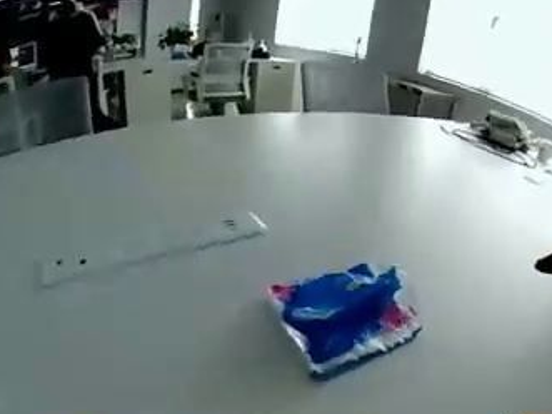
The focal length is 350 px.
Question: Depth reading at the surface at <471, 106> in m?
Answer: 2.144

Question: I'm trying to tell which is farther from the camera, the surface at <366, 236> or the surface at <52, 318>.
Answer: surface at <366, 236>

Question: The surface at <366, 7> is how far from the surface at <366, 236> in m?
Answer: 3.156

